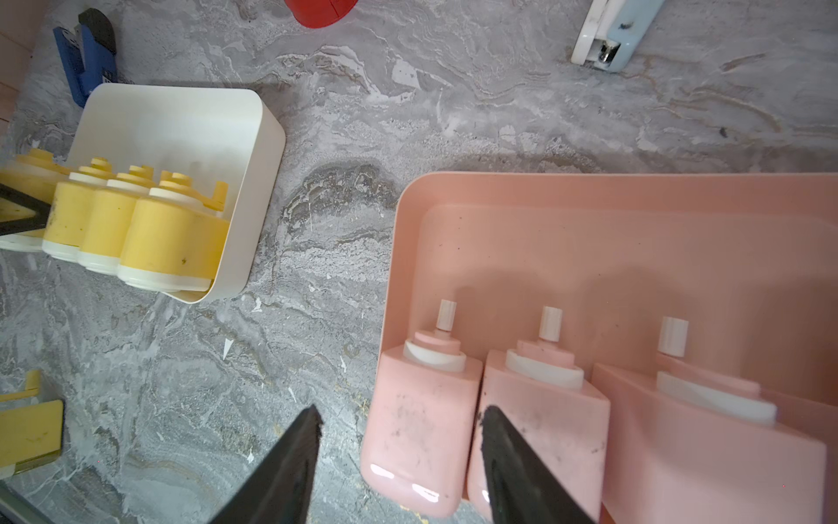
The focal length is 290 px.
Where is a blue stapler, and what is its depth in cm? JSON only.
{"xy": [86, 59], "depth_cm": 38.5}
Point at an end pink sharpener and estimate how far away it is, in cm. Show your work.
Location: (421, 431)
Edge pixels: (372, 397), (474, 414)
Span in pixels = sqrt((474 - 372)**2 + (414 - 397)**2) = 103 px
Real span ~ 5.2 cm
Distance from the camera = focal length * real span / span in pixels = 290 * 5.2 / 103 = 14.6 cm
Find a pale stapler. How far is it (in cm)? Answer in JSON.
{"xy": [612, 36], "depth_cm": 19.4}
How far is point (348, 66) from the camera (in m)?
0.288
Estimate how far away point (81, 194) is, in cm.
25.1
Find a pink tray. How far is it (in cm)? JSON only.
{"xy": [589, 204], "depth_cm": 20.0}
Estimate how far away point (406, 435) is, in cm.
14.3
